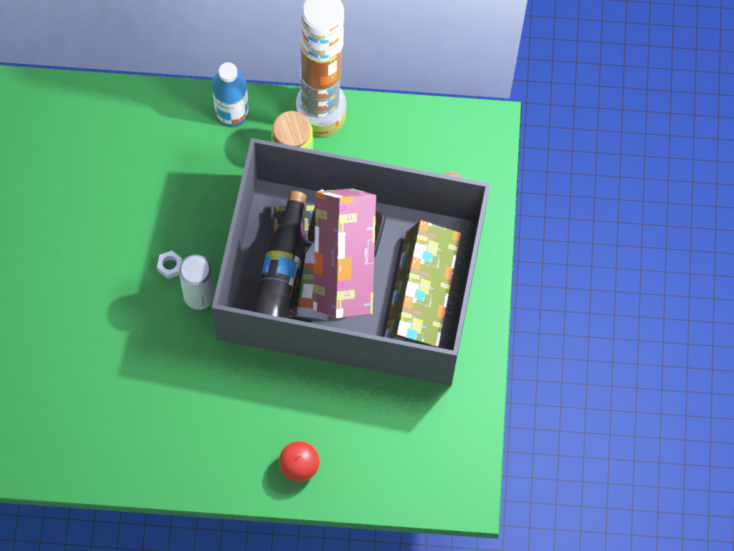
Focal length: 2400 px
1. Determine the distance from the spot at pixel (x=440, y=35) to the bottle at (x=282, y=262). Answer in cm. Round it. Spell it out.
Eighty-three centimetres.
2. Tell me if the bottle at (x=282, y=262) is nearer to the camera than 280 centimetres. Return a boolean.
False
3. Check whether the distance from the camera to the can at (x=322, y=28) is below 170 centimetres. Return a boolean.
False
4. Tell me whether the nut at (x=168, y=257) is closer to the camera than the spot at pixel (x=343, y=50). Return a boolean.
True
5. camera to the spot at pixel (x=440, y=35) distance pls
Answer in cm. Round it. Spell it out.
Four hundred sixty centimetres.
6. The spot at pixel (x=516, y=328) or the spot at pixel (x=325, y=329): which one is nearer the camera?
The spot at pixel (x=325, y=329).
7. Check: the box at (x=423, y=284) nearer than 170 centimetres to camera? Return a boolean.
False
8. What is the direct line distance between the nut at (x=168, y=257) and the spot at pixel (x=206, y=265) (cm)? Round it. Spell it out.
Fifteen centimetres.
